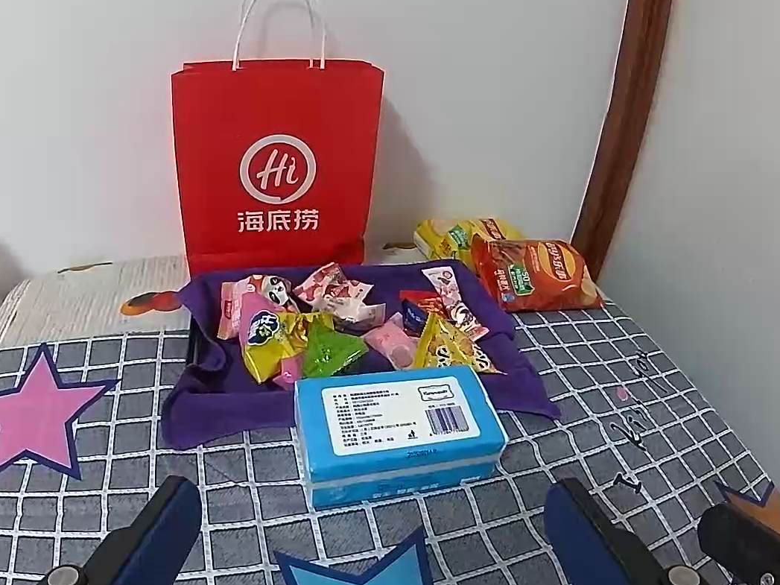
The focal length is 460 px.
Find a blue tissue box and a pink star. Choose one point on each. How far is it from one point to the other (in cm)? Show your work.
Blue tissue box: at (374, 435), depth ≈ 33.4 cm
Pink star: at (30, 422), depth ≈ 35.7 cm
Difference in the image plane ≈ 33.8 cm
Depth difference = 35.7 - 33.4 = 2.3 cm
Straight-line distance = √(difference in the image plane² + depth difference²) = √(33.8² + 2.3²) = 33.9 cm
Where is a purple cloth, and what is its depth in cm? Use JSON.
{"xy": [217, 398], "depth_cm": 37.3}
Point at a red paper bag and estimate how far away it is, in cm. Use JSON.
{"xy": [275, 142], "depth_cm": 44.8}
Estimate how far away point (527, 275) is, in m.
0.569
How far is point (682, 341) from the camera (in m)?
0.648
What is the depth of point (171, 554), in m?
0.091
